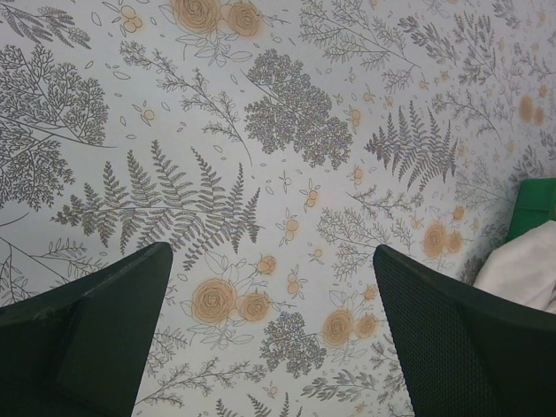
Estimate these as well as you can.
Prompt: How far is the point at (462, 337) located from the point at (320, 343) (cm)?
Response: roughly 29.9 cm

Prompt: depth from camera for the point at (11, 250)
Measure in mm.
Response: I'd estimate 222 mm.

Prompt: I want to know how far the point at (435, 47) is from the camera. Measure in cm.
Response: The depth is 40.5 cm.

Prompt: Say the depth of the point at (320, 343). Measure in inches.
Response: It's roughly 14.1 in from the lens.

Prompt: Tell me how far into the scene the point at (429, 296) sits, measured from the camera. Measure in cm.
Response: Close to 9.6 cm.

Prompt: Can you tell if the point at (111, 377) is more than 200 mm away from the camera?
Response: nope

